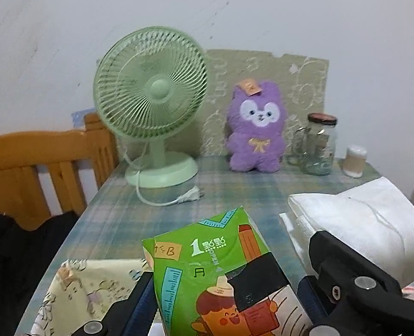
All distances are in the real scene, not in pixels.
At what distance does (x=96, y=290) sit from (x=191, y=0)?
0.620m

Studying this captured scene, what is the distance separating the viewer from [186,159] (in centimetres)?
61.6

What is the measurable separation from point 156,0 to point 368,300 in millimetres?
682

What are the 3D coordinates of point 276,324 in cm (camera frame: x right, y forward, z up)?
(2.6, 8.2, -5.8)

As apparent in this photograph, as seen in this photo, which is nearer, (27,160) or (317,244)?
(317,244)

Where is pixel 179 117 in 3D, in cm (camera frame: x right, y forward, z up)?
(-5.0, 47.8, 9.5)

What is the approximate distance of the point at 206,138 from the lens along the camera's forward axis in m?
0.681

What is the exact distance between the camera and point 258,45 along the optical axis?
1.905 feet

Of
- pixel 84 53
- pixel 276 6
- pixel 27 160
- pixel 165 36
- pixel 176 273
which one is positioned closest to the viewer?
pixel 176 273

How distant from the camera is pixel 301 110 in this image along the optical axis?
64.1 centimetres

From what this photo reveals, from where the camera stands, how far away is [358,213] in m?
0.111

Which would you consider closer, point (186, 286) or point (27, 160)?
point (186, 286)

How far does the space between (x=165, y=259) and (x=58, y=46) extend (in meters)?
0.716

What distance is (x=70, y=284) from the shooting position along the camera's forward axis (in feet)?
0.647

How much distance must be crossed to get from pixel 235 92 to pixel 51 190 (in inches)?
24.68

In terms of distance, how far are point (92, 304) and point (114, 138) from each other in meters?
0.517

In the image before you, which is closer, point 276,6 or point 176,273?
point 176,273

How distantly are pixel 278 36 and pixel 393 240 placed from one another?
1.978 feet

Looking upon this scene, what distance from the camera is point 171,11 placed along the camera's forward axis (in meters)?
0.548

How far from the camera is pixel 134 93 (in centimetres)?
41.7

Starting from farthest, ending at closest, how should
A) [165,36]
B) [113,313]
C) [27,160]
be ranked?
[27,160] → [165,36] → [113,313]

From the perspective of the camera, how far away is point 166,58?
1.373 ft

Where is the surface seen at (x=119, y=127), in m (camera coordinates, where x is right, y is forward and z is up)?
(-0.155, 0.444, 0.075)
